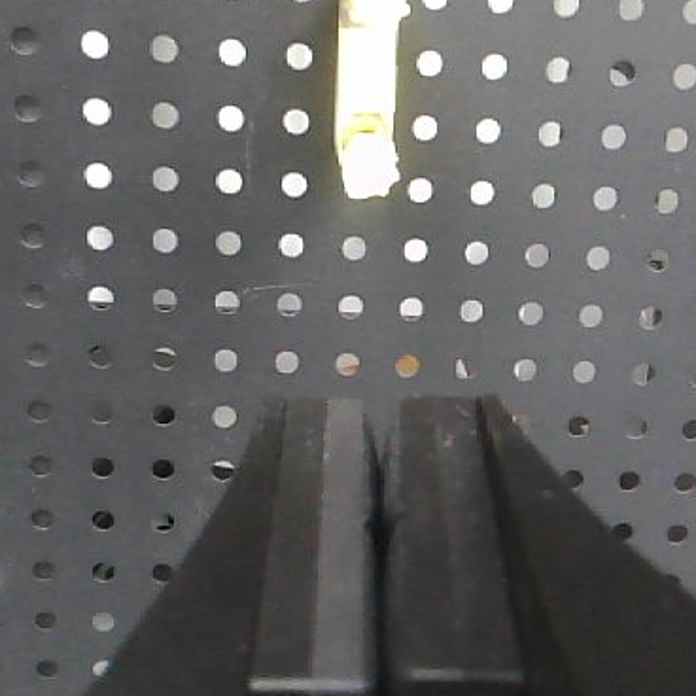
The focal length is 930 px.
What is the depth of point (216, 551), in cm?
8.3
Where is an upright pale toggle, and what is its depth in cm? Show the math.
Location: (365, 78)
Edges: (337, 80), (396, 82)
Apparent span = √((396 - 337)² + (82 - 80)²) = 59 px
Actual span ≈ 1.4 cm
Distance from the camera = focal length · actual span / apparent span = 930 · 1.4 / 59 = 22.1 cm
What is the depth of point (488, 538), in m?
0.087
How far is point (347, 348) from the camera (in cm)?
24.8
